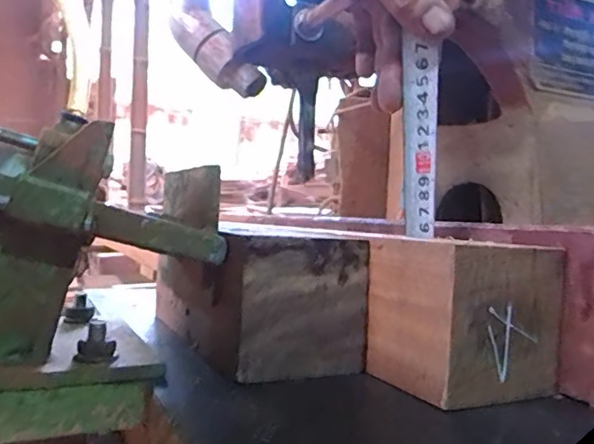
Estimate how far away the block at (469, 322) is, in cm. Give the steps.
Endpoints: (366, 328), (560, 328)
Actual span ≈ 10.2 cm
Span in pixels = 560 - 366 = 194 px
Focal length ≈ 540 px
Distance from the camera = focal length × actual span / span in pixels = 540 × 10.2 / 194 = 28.4 cm
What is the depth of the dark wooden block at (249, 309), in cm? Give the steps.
Endpoints: (155, 309), (366, 309)
Actual span ≈ 13.5 cm
Span in pixels = 366 - 155 = 211 px
Distance from the camera = focal length × actual span / span in pixels = 540 × 13.5 / 211 = 34.5 cm
